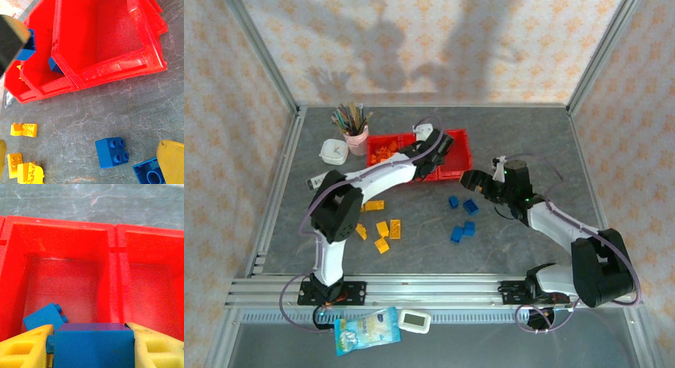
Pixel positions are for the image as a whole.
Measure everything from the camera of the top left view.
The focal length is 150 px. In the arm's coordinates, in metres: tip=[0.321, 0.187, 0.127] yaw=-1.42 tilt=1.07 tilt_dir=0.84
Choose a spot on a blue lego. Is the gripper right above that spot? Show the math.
Blue lego: pixel (111, 152)
Going straight down, the gripper lands at: (158, 142)
Offset right in the picture: about -0.042 m
Offset up in the picture: about -0.012 m
Picture right, in the arm's axes = (cos(yaw), sin(yaw)) = (cos(-1.42), sin(-1.42)) = (0.150, -0.989)
Picture up, in the arm's axes = (-sin(yaw), cos(yaw)) = (0.989, 0.150)
Move = offset right * picture right + offset up * picture up = -0.042 * (0.150, -0.989) + (-0.012) * (0.989, 0.150) = (-0.018, 0.040) m
Goal = tip + move = (0.321, 0.187) + (-0.018, 0.040) = (0.303, 0.227) m
Distance to move = sqrt((-0.018)^2 + 0.040^2) = 0.044 m
Lined up (within 0.02 m)? 0.044 >= 0.02, so no
